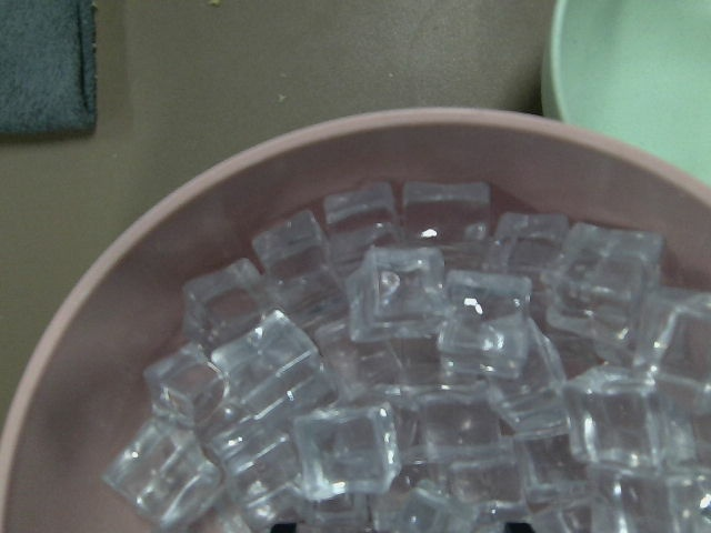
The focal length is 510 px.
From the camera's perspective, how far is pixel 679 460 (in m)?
0.129

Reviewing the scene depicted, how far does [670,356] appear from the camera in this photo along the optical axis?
12.8cm

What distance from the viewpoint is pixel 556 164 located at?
0.402 ft

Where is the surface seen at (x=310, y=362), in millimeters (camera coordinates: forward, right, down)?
(153, -14, 29)

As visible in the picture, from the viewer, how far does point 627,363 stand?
0.439 feet

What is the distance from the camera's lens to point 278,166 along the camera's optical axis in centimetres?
11.8

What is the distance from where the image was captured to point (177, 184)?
0.213m

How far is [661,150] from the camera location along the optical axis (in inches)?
8.04

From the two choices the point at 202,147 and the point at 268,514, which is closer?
the point at 268,514

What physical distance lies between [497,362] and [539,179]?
52 mm

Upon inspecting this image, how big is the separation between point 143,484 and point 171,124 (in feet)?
0.458

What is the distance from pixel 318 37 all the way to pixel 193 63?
0.174 feet

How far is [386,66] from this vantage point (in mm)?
213

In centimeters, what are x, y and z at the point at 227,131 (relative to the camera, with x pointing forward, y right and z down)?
(21.3, -5.4, -5.5)

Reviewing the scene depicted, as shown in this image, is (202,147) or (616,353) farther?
(202,147)

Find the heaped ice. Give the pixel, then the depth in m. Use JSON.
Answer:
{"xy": [389, 301], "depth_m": 0.146}

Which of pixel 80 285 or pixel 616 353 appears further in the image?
pixel 616 353

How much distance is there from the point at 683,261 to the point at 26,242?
23.6 centimetres
